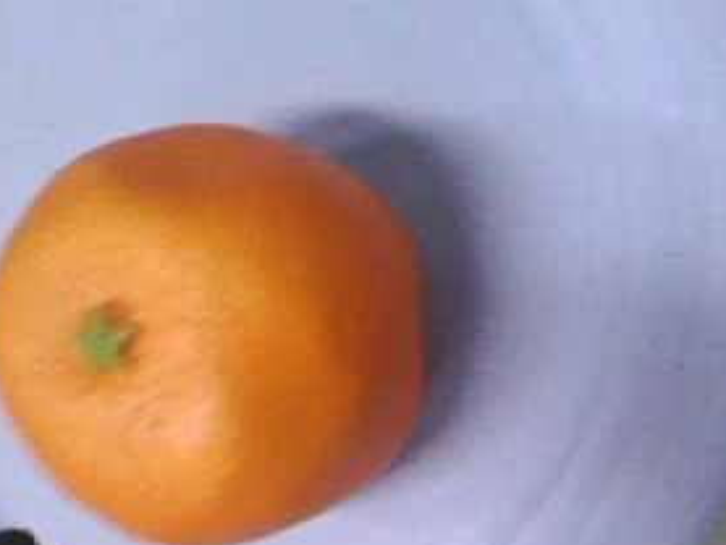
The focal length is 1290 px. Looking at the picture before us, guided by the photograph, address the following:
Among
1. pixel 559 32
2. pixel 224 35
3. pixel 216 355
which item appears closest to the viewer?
pixel 216 355

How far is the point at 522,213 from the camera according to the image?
22.9 centimetres

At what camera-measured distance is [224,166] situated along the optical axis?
195mm

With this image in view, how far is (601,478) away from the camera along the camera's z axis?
217 millimetres

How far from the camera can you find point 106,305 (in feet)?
0.614

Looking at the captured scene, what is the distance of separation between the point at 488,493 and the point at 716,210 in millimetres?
63

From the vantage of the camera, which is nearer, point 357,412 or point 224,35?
point 357,412

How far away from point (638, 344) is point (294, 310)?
6.5 centimetres

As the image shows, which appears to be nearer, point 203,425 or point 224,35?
point 203,425

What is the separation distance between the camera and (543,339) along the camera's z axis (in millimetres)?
225

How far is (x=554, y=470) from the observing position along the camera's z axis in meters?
0.222

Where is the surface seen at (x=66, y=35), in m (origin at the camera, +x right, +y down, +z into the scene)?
(-0.063, -0.051, 0.280)

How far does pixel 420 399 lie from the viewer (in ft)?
0.704

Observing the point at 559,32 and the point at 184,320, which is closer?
the point at 184,320

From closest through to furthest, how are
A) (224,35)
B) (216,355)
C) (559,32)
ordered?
(216,355) → (559,32) → (224,35)

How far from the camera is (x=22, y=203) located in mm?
280

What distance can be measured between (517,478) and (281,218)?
68 millimetres

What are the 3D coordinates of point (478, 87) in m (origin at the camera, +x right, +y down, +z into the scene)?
(0.021, -0.034, 0.235)

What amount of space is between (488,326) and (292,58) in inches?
2.67

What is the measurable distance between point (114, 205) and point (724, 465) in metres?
0.097

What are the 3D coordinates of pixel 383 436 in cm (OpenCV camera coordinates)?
(0.3, 2.6, 20.1)

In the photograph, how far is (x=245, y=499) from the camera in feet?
0.615

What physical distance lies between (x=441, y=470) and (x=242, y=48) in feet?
0.306
